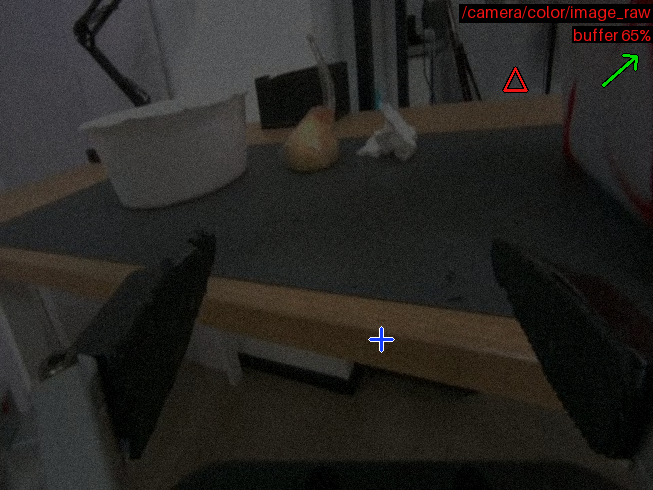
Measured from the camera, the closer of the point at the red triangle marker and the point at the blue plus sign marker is the point at the blue plus sign marker.
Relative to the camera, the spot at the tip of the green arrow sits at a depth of 17.7 centimetres.
